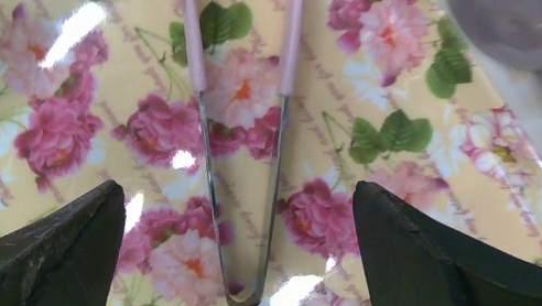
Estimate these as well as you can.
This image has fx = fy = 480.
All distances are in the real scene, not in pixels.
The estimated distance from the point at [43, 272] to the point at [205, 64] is 4.7 inches.
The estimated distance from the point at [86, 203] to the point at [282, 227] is 3.7 inches.
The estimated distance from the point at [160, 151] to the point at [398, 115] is 3.9 inches.
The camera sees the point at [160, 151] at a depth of 7.5 inches.
